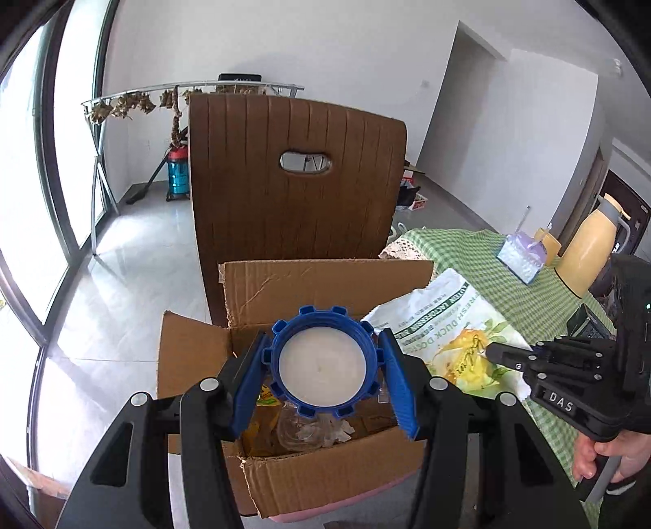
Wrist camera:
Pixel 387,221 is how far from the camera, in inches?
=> 19.2 inches
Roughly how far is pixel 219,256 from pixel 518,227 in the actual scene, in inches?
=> 126.3 inches
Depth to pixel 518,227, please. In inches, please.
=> 90.6 inches
